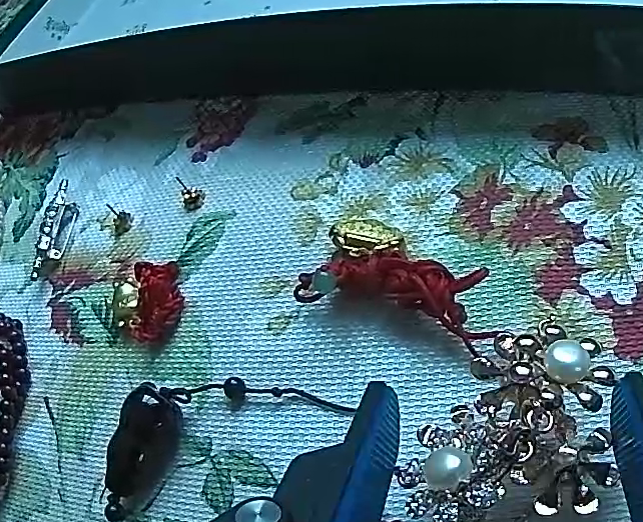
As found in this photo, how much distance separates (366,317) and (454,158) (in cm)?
5.9

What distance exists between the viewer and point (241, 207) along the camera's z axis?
205 mm

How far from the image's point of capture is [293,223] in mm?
193

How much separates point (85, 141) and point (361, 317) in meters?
0.171

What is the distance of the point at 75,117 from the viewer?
28.1cm

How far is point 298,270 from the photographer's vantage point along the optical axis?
0.182 m

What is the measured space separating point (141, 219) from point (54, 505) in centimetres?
10.4

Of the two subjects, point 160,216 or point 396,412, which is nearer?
point 396,412

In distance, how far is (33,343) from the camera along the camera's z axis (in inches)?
8.14

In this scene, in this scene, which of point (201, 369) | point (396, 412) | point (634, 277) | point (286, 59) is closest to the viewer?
point (396, 412)

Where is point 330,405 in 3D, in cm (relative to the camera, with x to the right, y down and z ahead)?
(0.1, 3.6, 15.4)

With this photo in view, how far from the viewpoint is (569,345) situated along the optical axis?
0.117m

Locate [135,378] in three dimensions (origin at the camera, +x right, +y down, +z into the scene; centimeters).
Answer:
(-5.9, 3.5, 18.2)

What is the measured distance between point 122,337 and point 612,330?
14.7 cm

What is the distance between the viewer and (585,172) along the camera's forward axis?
166 mm

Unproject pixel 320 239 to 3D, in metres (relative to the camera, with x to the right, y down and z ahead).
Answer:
(0.000, -0.006, 0.186)

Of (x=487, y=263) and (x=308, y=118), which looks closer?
(x=487, y=263)

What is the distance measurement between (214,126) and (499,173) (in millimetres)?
115

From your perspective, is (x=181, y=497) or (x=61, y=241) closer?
(x=181, y=497)

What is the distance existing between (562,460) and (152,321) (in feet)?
0.398

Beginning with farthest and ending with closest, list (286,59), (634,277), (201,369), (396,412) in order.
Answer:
(286,59)
(201,369)
(634,277)
(396,412)

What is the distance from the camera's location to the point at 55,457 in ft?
0.580

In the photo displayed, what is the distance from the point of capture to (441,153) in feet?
0.619
